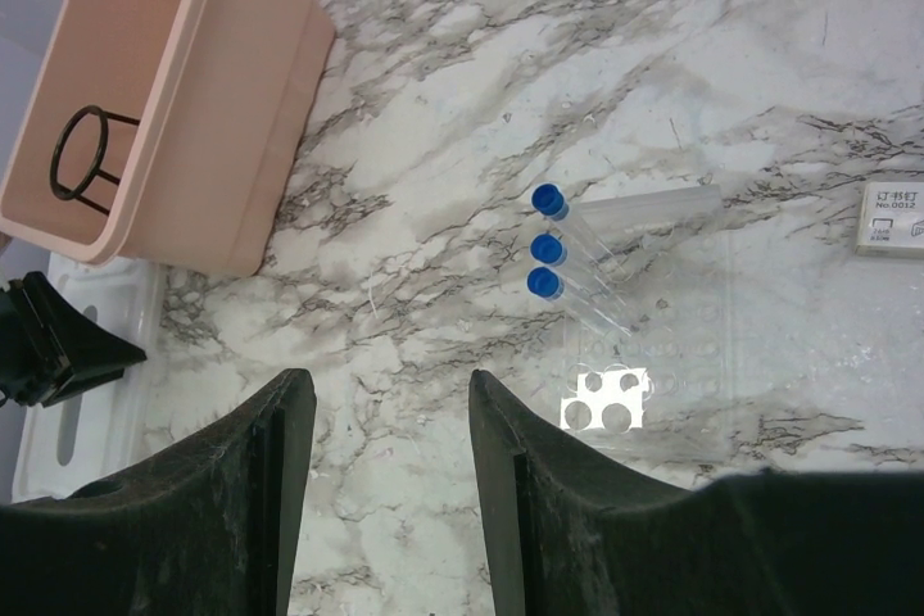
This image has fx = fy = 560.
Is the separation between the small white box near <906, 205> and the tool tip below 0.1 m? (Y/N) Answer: N.
